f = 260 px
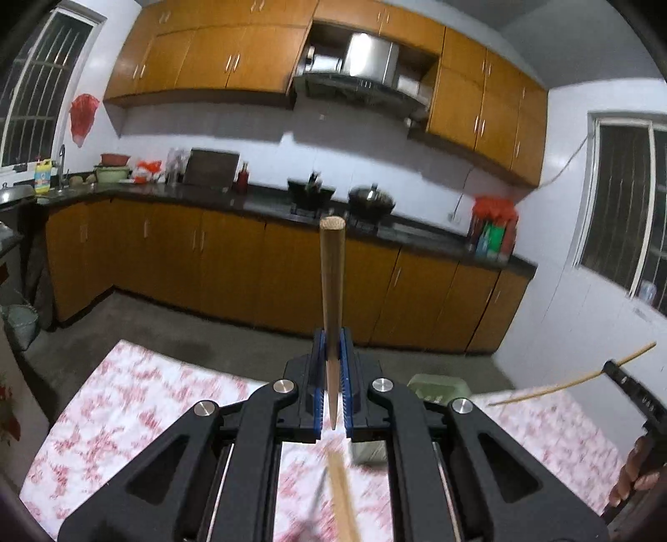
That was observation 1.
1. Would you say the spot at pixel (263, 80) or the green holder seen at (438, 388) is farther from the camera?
spot at pixel (263, 80)
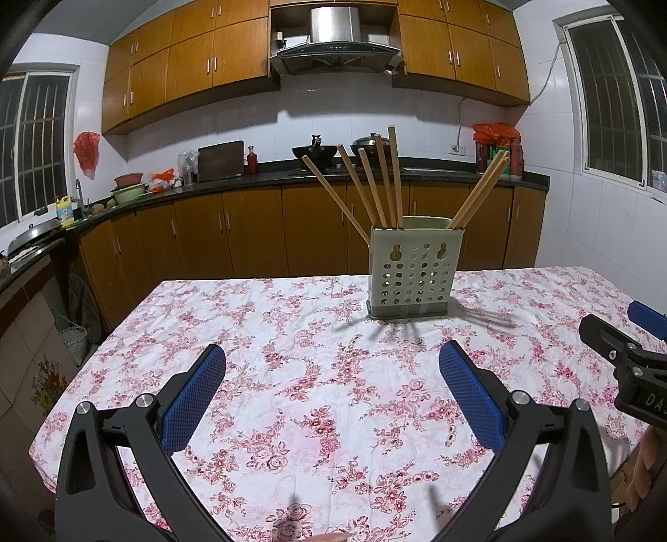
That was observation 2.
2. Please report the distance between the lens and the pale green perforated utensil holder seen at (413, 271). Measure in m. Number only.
0.35
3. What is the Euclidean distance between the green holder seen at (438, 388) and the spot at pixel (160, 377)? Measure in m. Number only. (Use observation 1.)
0.45
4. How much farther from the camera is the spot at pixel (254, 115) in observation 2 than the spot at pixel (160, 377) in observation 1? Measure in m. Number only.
1.37
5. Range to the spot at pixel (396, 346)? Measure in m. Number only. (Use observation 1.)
1.67
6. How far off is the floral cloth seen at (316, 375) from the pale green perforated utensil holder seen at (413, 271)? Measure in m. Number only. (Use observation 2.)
0.19
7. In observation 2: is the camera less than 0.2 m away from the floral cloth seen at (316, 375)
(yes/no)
no
